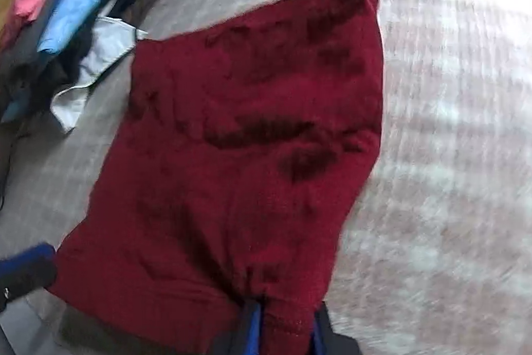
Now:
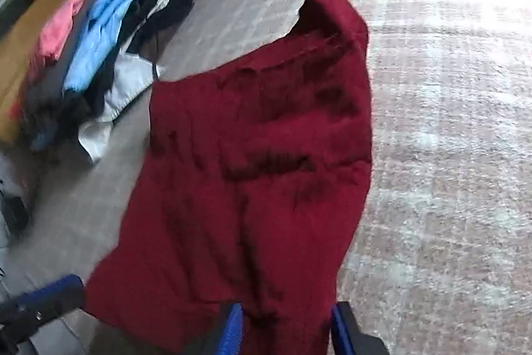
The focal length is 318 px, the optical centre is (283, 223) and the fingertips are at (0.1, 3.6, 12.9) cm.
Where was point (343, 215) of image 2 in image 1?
[348, 189]
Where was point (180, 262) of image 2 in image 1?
[157, 238]
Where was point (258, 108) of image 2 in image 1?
[252, 68]
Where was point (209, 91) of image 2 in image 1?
[197, 50]
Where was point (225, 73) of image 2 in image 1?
[216, 31]
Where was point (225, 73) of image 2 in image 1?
[216, 32]
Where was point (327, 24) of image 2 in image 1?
out of view
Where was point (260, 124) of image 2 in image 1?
[254, 85]
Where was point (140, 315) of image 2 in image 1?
[116, 300]
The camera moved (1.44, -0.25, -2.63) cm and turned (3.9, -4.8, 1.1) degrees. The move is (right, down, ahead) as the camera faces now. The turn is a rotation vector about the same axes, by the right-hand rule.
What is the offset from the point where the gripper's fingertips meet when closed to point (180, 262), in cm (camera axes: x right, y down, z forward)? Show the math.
In image 1: (157, 238)
Lens distortion: small
Corrected for the turn = (157, 238) rotated by (-3.9, 4.8, -1.1) degrees = (187, 261)
Parallax in x = 187 − 180 = 7 px, too small to triangulate
Depth by eye ≈ 19.7 cm
Right of the camera ≈ -6.6 cm
Down from the camera ≈ 2.5 cm
From the fingertips = (right, down, depth) − fingertips = (-6.6, 2.5, 19.7) − (0.1, 3.6, 12.9) = (-6.7, -1.1, 6.8) cm
Between the fingers? no
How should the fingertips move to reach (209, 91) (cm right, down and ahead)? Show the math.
In image 1: (197, 50)
Lens distortion: too large to triangulate
Depth by eye ≈ 24.4 cm
Right of the camera ≈ -6.2 cm
Down from the camera ≈ -11.0 cm
From the fingertips = (right, down, depth) − fingertips = (-6.2, -11.0, 24.4) − (0.1, 3.6, 12.9) = (-6.3, -14.6, 11.5) cm
Between the fingers? no
